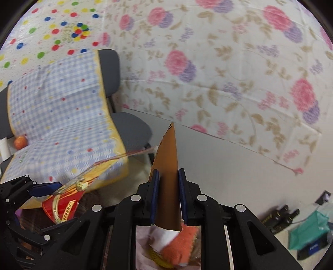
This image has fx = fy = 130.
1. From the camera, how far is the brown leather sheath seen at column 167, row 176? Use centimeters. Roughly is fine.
12 centimeters
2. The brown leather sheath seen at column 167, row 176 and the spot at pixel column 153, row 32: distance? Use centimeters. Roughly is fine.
64 centimeters
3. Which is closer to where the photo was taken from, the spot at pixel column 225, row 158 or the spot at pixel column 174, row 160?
The spot at pixel column 174, row 160
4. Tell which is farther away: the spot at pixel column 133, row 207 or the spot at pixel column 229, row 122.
The spot at pixel column 229, row 122
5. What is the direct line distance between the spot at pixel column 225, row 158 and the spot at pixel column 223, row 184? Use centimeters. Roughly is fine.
16 centimeters
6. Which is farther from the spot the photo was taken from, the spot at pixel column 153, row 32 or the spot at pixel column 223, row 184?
The spot at pixel column 223, row 184
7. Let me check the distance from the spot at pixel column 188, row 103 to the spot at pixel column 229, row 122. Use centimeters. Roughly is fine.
19 centimeters
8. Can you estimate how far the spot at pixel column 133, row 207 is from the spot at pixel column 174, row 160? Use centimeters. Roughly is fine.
7 centimeters
